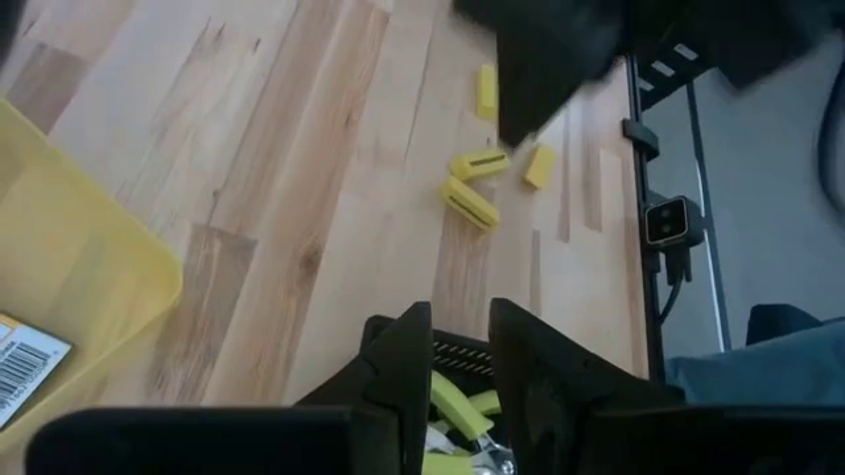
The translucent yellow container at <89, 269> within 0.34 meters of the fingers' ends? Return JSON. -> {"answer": true}
